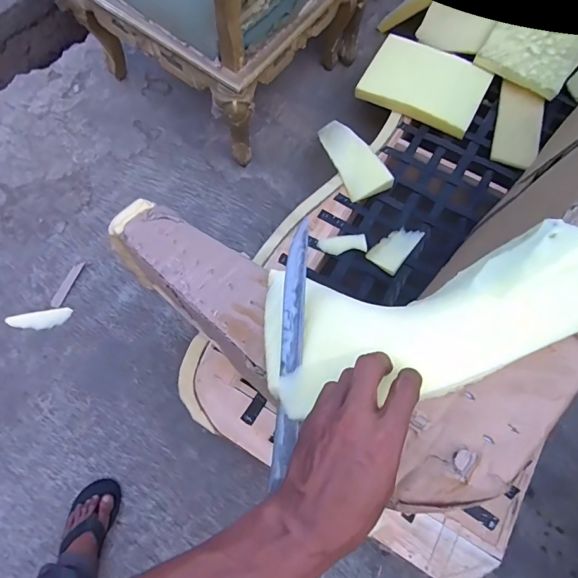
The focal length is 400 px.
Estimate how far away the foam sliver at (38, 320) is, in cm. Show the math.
Edge pixels: (4, 322), (73, 310)
Actual size ≈ 19.6 cm
Size in pixels = √((73 − 4)² + (322 − 310)²) = 70 px
Distance from the camera = focal length × actual size ÷ size in pixels = 400 × 19.6 ÷ 70 = 112.0 cm
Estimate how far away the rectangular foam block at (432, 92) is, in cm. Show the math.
Edge pixels: (370, 62), (479, 106)
Actual size ≈ 35.5 cm
Size in pixels = √((479 − 370)² + (106 − 62)²) = 118 px
Distance from the camera = focal length × actual size ÷ size in pixels = 400 × 35.5 ÷ 118 = 120.3 cm
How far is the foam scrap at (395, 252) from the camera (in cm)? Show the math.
Edge pixels: (419, 230), (386, 273)
Actual size ≈ 14.0 cm
Size in pixels = √((419 − 386)² + (273 − 230)²) = 54 px
Distance from the camera = focal length × actual size ÷ size in pixels = 400 × 14.0 ÷ 54 = 103.7 cm
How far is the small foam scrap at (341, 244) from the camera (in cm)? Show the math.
Edge pixels: (318, 247), (366, 242)
Actual size ≈ 12.9 cm
Size in pixels = √((366 − 318)² + (247 − 242)²) = 48 px
Distance from the camera = focal length × actual size ÷ size in pixels = 400 × 12.9 ÷ 48 = 107.5 cm
